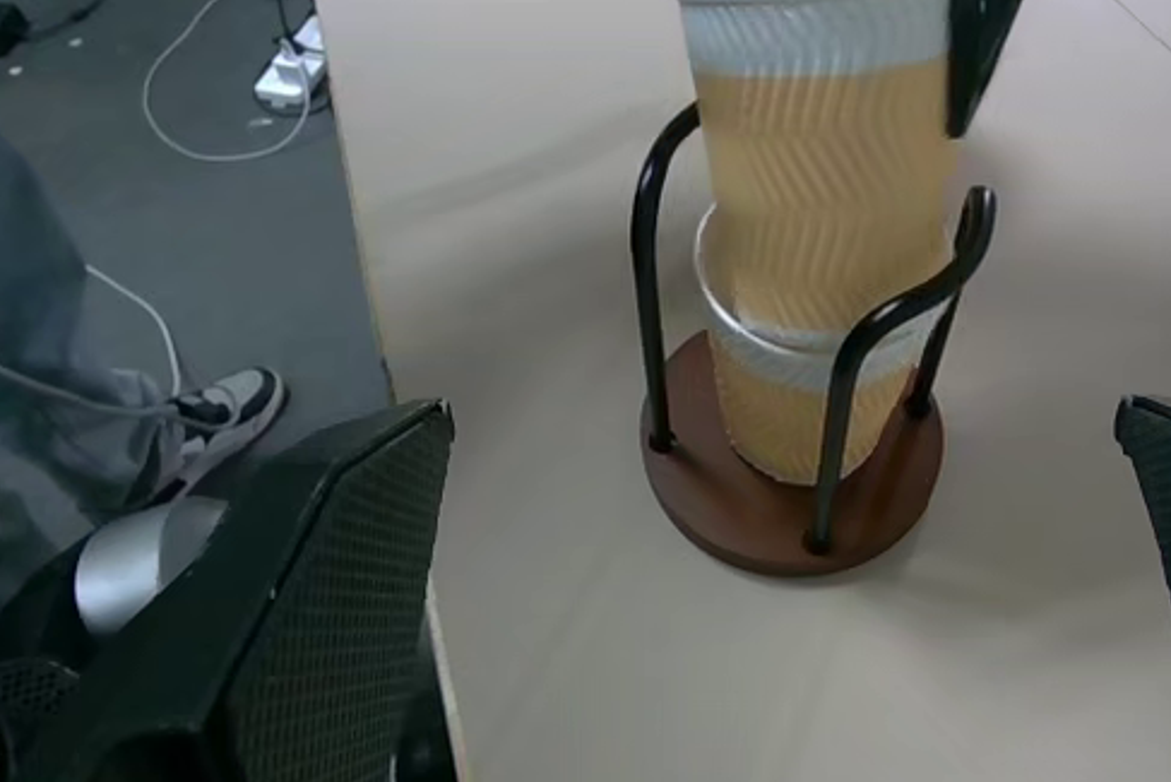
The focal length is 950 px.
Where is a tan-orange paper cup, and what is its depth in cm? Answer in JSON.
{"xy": [818, 63], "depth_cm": 20.1}
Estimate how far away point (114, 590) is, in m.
0.41
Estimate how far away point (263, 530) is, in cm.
7.0
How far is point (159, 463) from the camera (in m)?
1.04
